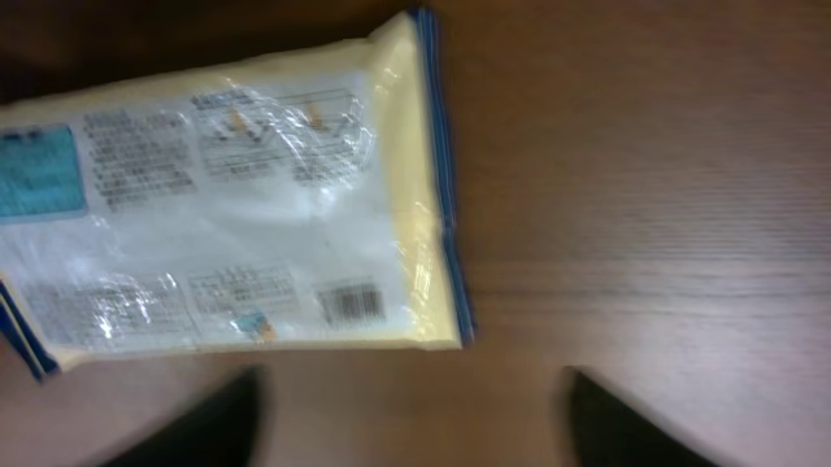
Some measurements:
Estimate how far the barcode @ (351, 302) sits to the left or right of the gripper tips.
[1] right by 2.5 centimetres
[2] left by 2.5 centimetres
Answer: [2]
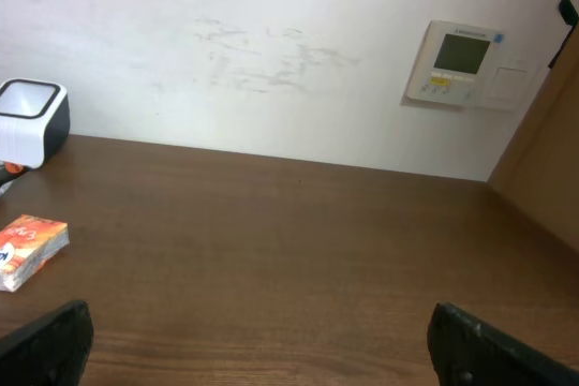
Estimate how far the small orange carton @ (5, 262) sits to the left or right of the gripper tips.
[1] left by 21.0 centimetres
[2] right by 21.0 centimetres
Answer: [1]
